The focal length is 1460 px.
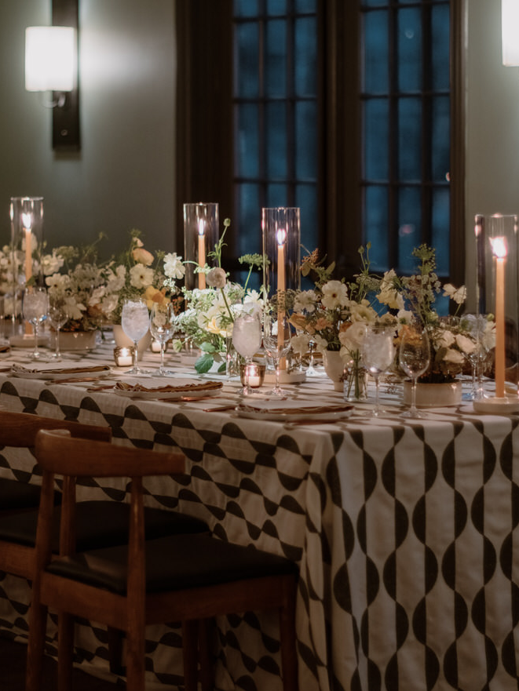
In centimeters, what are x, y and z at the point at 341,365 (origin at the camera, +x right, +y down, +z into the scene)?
(23, 5, 406)

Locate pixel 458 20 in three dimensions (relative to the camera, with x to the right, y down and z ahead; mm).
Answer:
(789, -1290, 5750)

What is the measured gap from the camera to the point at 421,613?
141 inches

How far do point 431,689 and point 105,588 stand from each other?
0.84 meters

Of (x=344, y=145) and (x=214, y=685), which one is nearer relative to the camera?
(x=214, y=685)

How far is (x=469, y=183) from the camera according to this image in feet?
18.9

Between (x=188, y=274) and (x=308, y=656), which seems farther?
(x=188, y=274)

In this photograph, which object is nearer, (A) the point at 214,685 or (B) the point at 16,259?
(A) the point at 214,685

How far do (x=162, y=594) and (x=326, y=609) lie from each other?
39 cm

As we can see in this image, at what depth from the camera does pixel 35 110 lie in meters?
7.97

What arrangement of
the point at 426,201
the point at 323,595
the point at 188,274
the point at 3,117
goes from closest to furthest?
1. the point at 323,595
2. the point at 188,274
3. the point at 426,201
4. the point at 3,117

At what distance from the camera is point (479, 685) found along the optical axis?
3661 millimetres

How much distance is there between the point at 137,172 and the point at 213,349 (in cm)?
315

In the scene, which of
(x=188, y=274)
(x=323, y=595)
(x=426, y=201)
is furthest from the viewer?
(x=426, y=201)

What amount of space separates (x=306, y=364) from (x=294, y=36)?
9.64 ft

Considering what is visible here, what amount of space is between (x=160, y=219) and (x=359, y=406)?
12.0 feet

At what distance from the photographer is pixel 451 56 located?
19.1ft

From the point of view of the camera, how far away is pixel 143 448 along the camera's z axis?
12.6 ft

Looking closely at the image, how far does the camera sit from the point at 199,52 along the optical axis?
23.4ft

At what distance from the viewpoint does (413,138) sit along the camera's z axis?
246 inches

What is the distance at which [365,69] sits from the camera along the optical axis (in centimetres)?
644

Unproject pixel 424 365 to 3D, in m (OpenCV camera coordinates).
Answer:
(0.41, 0.05, 3.66)

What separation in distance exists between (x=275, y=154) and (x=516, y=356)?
3.36 m
